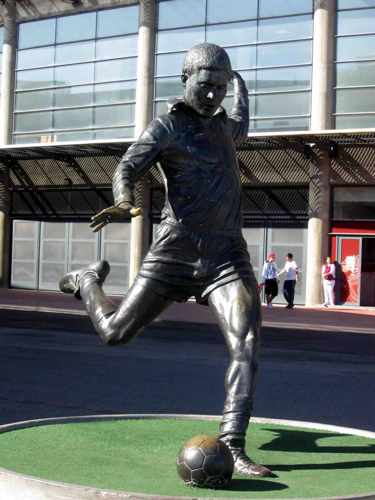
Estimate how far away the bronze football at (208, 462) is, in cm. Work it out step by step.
Endpoints: (176, 461), (233, 461)
Real span ≈ 29.5 cm
Span in pixels = 233 - 176 = 57 px
Focal length ≈ 750 px
Distance = focal length · real span / span in pixels = 750 · 29.5 / 57 = 388.2 cm
